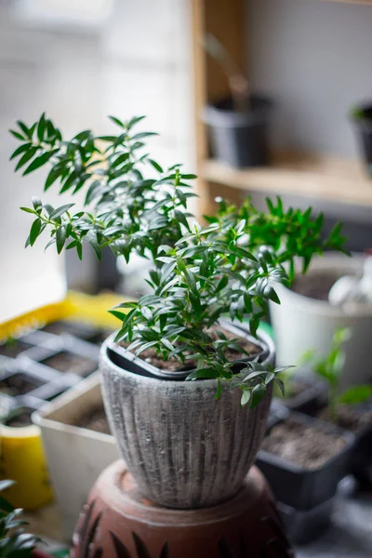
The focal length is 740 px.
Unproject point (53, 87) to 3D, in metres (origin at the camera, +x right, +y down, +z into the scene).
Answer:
(-0.35, -0.51, 1.97)

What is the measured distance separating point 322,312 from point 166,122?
1.00 m

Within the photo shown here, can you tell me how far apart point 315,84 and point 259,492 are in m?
1.26

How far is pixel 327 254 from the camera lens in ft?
5.46

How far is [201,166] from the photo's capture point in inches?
71.6

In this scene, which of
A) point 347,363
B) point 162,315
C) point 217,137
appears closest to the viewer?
point 162,315

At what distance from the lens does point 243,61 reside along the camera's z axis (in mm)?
1922

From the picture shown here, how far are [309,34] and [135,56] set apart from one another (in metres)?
0.52

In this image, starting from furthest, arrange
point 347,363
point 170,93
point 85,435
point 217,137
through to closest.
point 170,93 > point 217,137 > point 347,363 > point 85,435

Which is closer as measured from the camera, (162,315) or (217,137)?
(162,315)

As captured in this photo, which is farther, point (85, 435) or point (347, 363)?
point (347, 363)

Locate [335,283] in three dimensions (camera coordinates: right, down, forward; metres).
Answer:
(0.30, 0.01, 1.49)

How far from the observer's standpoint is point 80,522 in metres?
0.84

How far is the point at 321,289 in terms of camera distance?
147 centimetres

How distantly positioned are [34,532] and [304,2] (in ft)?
4.38

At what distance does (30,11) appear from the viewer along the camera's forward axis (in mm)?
1860

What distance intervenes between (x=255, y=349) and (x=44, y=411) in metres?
0.44

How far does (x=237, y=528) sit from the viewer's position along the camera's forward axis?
763 millimetres

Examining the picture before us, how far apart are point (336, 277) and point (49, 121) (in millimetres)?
888

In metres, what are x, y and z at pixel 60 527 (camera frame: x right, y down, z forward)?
(-0.18, 0.37, 1.09)

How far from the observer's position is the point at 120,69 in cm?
208

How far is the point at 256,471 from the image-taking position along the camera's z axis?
0.86 m
